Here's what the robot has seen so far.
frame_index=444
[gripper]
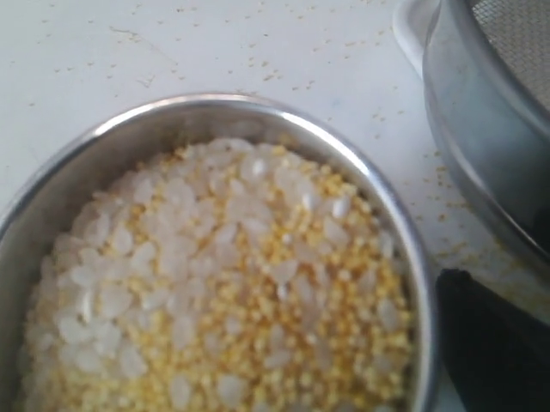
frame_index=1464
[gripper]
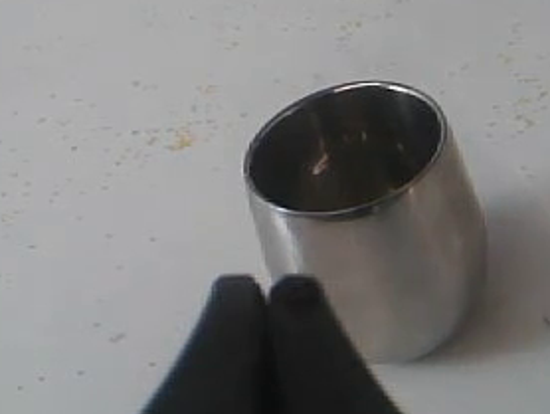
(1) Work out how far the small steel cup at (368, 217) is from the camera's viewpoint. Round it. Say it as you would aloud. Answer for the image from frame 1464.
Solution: eleven inches
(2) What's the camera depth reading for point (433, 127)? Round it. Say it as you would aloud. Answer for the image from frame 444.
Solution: six inches
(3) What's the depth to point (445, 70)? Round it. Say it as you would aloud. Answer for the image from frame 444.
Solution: five inches
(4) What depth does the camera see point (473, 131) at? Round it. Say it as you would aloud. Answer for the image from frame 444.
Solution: five inches
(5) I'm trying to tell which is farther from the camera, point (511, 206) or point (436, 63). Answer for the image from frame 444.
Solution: point (436, 63)
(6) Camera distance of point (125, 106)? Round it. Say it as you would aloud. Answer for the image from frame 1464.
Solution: twenty inches
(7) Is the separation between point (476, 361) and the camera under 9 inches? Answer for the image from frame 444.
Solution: yes
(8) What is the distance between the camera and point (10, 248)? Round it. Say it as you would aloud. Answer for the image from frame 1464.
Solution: eighteen inches
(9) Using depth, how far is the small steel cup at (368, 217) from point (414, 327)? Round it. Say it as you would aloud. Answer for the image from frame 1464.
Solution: two inches
